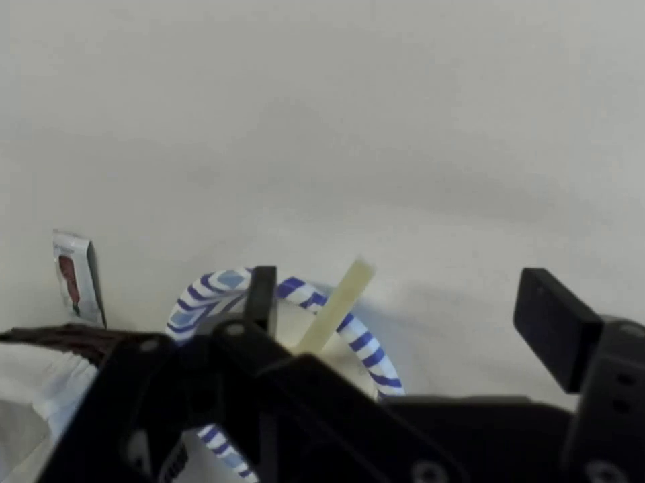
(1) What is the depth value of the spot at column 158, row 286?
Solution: around 12.9 inches
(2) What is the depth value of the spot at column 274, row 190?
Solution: around 10.3 inches
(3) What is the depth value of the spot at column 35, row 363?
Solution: around 11.9 inches
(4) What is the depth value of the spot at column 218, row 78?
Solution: around 9.9 inches
